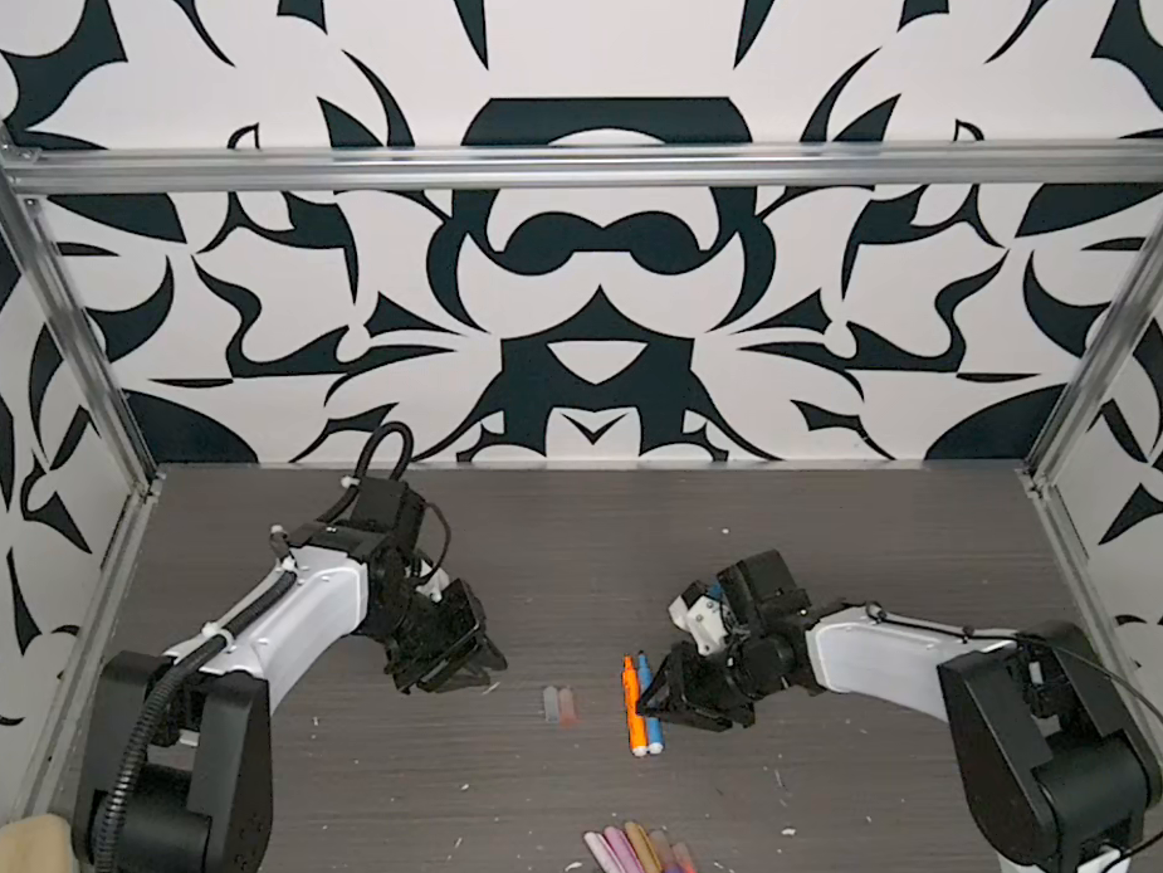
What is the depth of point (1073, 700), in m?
0.598
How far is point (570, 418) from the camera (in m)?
1.222
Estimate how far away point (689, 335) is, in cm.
113.6
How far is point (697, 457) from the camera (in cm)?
127.0
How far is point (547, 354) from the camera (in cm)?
114.8
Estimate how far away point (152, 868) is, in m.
0.516
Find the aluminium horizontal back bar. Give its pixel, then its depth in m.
(8, 160), 0.928 m
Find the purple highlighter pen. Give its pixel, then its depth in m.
(677, 869), 0.889 m
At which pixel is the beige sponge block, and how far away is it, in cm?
(30, 871), 86.0 cm
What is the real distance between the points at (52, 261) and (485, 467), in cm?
54.8
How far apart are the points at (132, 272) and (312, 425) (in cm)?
27.0
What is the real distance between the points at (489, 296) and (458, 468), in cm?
26.2
